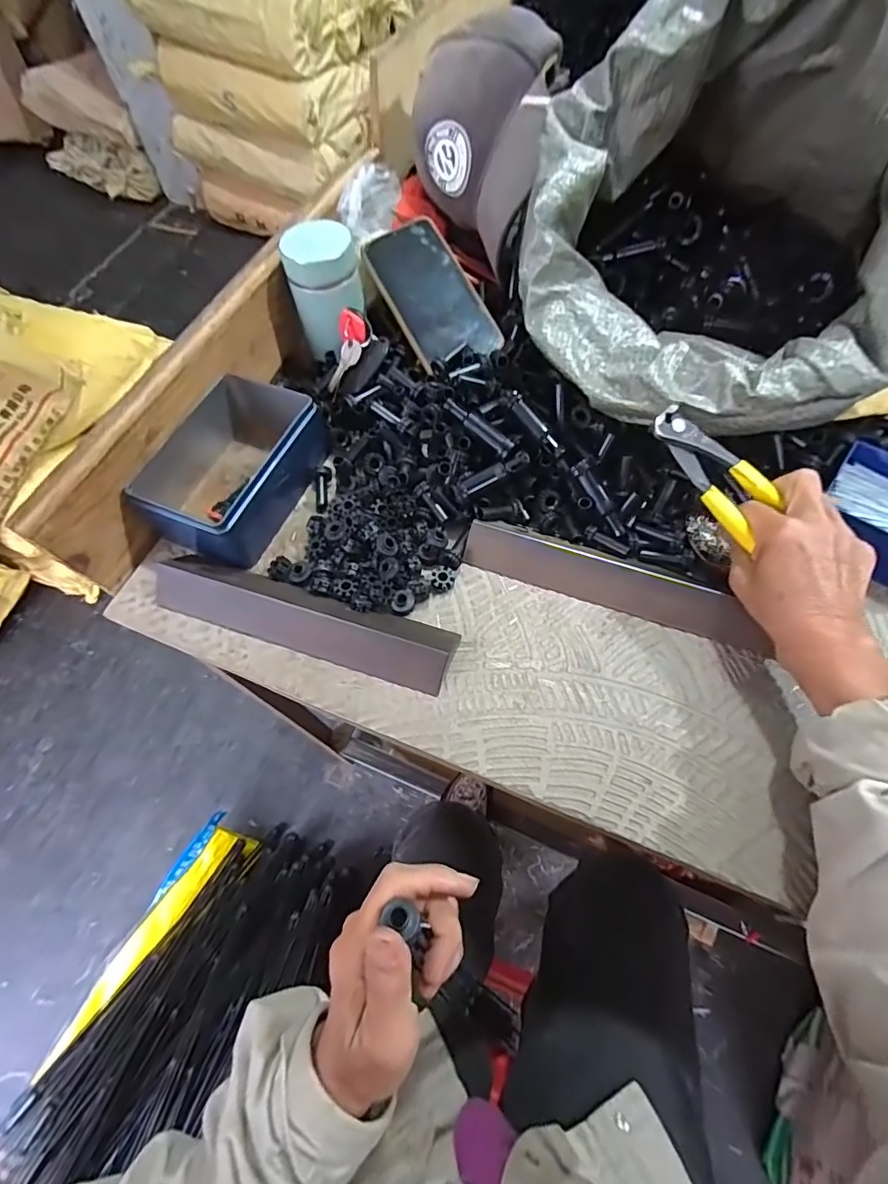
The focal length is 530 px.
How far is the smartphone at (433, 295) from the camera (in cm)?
48.6
